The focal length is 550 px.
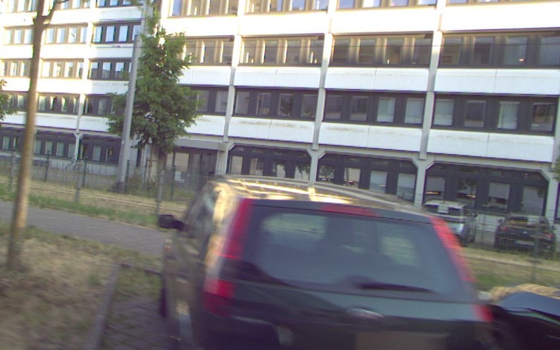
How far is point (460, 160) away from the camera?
30612 millimetres

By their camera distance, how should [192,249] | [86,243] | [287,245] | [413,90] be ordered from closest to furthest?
[287,245]
[192,249]
[86,243]
[413,90]

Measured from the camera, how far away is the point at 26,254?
6.74 metres

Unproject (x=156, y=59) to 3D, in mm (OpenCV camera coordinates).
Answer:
(-5936, -5390, 26177)

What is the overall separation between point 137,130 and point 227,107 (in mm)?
11458

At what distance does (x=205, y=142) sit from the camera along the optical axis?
119 feet

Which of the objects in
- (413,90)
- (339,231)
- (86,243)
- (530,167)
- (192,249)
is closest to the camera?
(339,231)

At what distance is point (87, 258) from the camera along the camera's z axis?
7.29 meters

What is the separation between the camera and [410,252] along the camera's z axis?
291cm

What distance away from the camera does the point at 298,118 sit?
34.2 metres

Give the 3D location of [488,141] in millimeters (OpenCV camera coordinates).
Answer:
(10356, -1624, 29978)

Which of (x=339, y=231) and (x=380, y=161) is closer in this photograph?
(x=339, y=231)

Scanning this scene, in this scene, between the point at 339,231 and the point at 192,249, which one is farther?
the point at 192,249

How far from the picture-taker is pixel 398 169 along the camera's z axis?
1257 inches

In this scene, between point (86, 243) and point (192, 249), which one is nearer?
point (192, 249)

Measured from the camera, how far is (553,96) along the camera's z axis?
95.6 feet

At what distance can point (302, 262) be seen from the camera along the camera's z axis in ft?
9.25

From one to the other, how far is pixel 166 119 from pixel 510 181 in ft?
57.3

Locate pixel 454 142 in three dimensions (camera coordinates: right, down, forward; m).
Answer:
(8.88, -1.63, 30.53)

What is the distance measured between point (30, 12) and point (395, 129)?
92.4 feet

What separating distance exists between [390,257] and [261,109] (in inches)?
1446

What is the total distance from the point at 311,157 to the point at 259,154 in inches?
134

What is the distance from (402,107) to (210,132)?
1190 cm
